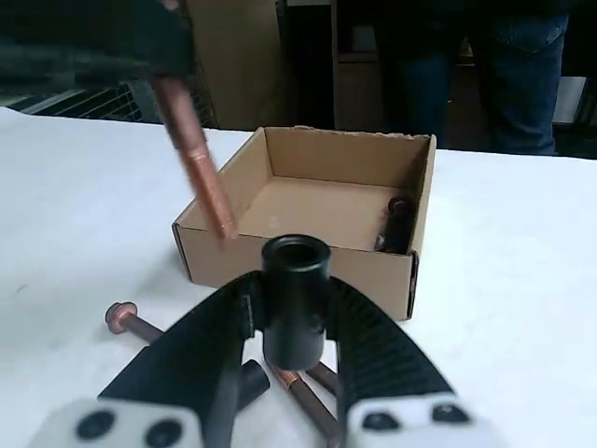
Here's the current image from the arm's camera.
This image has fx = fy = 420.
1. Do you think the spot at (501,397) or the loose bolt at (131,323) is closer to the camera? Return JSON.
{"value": "spot at (501,397)"}
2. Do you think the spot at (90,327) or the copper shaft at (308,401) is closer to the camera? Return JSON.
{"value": "copper shaft at (308,401)"}
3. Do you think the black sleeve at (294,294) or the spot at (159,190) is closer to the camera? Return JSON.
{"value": "black sleeve at (294,294)"}
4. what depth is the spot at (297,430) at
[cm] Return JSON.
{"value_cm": 20.5}
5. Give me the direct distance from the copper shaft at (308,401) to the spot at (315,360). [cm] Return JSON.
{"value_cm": 8.6}
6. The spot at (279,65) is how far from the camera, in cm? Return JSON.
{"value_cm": 133.2}
